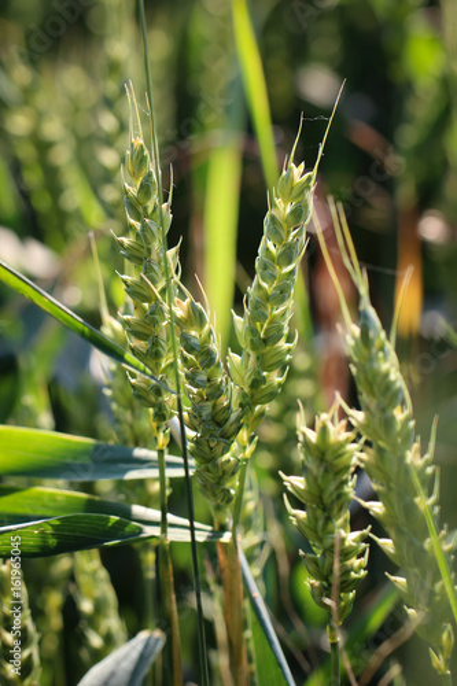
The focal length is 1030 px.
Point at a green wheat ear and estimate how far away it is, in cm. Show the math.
Position in the image: (207, 408)
Edge pixels: (183, 287), (224, 520)
Size in the image = sqrt((224 - 183)**2 + (520 - 287)**2) = 237 px
True size ~ 5.7 cm
Depth = focal length * true size / size in the image = 1030 * 5.7 / 237 = 24.8 cm
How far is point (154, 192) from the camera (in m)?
0.246
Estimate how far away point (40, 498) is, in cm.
29.3
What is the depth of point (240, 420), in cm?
25.2
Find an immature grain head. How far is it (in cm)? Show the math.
Position in the image: (147, 281)
Edge pixels: (131, 87), (161, 446)
Size in the image = sqrt((161 - 131)**2 + (446 - 87)**2) = 360 px
True size ~ 8.7 cm
Depth = focal length * true size / size in the image = 1030 * 8.7 / 360 = 24.9 cm
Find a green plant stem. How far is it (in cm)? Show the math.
Position in the image: (162, 491)
Edge pixels: (162, 449), (163, 539)
Size in the image = sqrt((163 - 162)**2 + (539 - 449)**2) = 90 px
True size ~ 2.3 cm
Depth = focal length * true size / size in the image = 1030 * 2.3 / 90 = 26.3 cm
